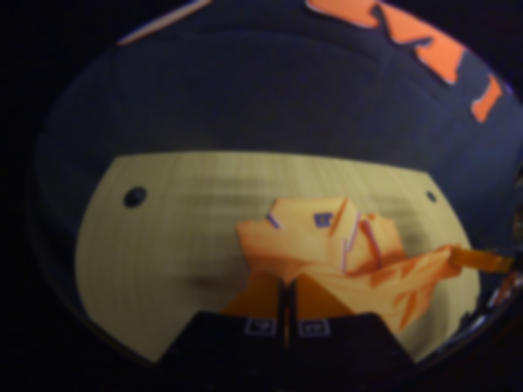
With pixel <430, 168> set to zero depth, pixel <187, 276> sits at -202 millimeters.
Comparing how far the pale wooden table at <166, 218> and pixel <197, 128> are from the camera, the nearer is the pale wooden table at <166, 218>.
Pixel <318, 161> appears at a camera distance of 414 millimeters.
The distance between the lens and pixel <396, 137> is 325 millimeters.
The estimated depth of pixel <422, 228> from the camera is 292 millimeters.
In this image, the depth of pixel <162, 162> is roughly 367 millimeters.
